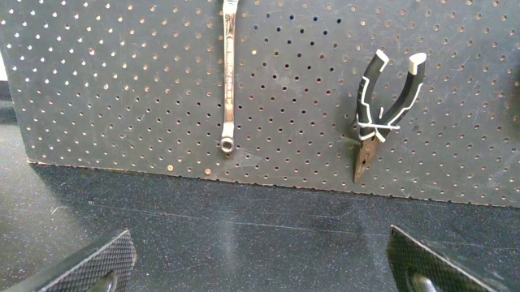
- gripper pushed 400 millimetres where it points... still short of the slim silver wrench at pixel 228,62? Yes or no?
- no
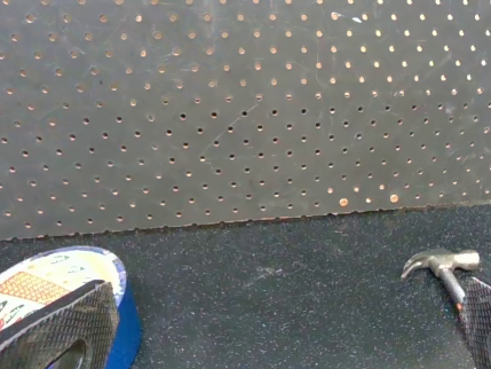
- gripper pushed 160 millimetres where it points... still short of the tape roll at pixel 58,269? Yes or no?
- no
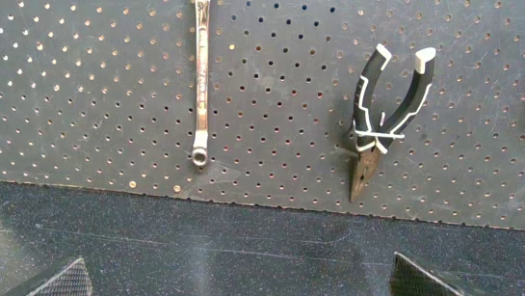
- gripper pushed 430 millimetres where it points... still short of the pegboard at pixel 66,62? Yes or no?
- no
